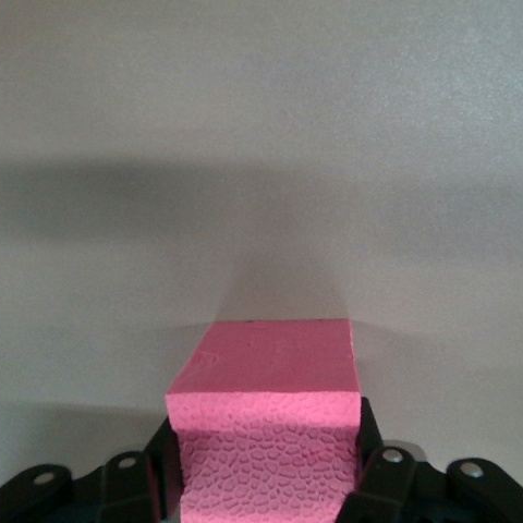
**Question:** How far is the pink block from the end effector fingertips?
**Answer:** From the fingertips, the distance to the pink block comes to 4.5 centimeters.

